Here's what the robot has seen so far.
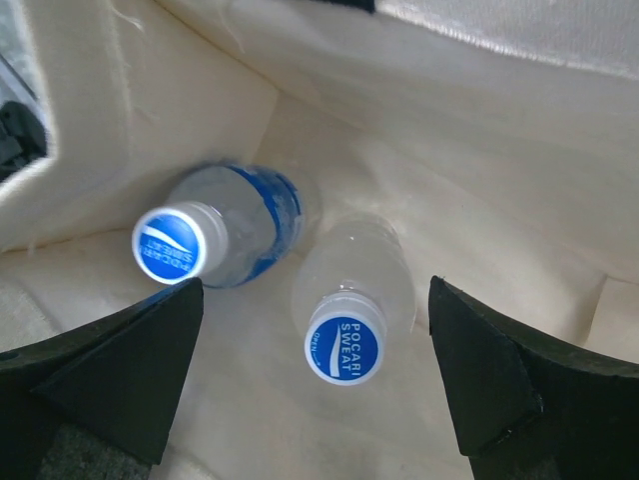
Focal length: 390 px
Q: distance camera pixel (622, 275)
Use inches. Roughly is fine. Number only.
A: 11
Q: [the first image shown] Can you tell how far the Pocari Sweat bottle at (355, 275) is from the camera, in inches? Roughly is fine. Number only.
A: 7
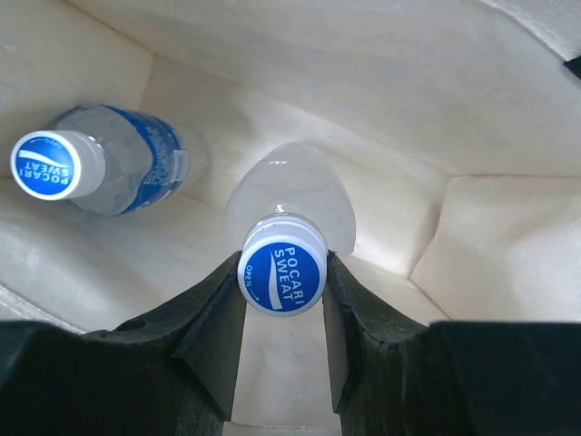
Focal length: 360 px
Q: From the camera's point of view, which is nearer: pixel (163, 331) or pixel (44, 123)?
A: pixel (163, 331)
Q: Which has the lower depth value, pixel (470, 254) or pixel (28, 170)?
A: pixel (28, 170)
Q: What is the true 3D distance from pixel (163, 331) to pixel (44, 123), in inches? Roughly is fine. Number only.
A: 6
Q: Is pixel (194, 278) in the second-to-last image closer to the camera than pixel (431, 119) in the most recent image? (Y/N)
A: Y
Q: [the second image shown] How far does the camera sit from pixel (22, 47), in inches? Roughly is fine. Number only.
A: 6
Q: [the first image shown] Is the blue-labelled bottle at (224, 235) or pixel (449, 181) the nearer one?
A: blue-labelled bottle at (224, 235)
